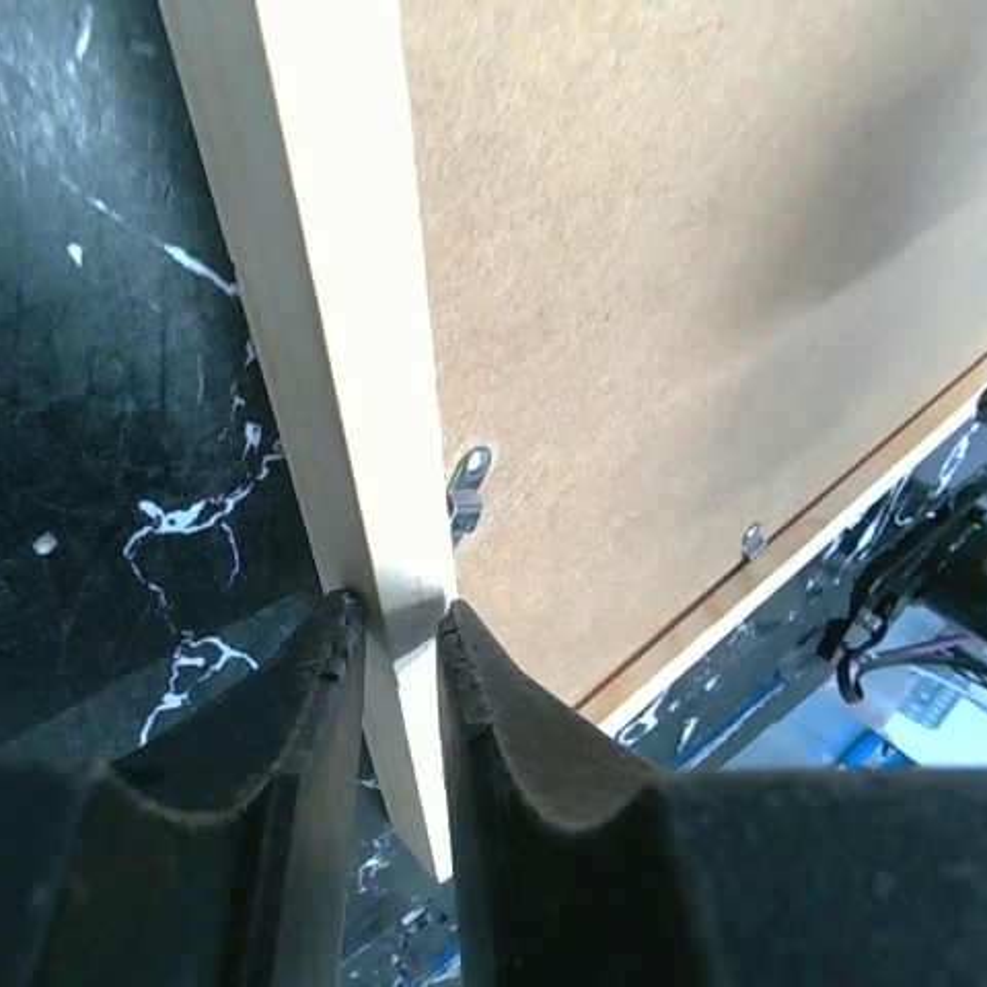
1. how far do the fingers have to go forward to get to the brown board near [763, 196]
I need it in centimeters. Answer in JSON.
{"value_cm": 6.9}
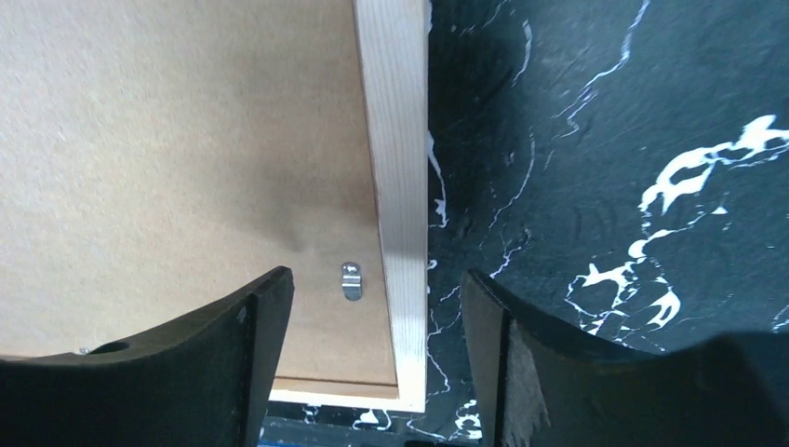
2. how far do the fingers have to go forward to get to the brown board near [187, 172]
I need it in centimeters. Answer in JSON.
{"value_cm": 2.9}
